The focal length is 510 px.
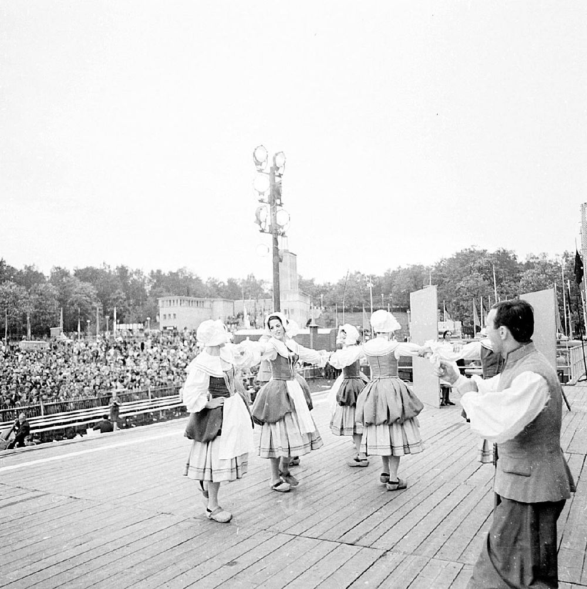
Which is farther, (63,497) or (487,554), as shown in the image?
(63,497)

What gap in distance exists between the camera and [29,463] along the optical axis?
5734 mm

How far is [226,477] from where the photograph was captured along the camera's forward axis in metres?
3.72

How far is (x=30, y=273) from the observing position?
158ft

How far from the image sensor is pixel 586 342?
17812 millimetres

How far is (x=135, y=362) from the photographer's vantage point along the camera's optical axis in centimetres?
2352

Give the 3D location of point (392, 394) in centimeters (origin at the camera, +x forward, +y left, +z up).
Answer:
(452, -87, -88)

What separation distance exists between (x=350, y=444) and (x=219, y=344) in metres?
3.22

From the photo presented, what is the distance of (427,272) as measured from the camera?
2426 inches

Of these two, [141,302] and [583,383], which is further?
[141,302]

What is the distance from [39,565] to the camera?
122 inches

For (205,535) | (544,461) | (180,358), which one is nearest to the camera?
(544,461)

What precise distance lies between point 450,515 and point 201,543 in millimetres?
1799

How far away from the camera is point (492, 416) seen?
2016 millimetres

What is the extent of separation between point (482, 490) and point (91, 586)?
10.2ft

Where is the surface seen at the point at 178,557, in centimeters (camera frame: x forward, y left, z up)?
(316, 71, -162)

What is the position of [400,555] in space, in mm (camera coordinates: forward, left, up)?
(3068, -635, -1554)

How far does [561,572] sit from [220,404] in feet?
7.78

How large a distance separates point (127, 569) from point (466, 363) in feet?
39.8

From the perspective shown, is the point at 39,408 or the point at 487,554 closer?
the point at 487,554

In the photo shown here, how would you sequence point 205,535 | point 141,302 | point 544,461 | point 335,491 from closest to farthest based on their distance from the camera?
point 544,461
point 205,535
point 335,491
point 141,302

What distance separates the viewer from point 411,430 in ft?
14.8

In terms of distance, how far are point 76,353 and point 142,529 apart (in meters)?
24.4
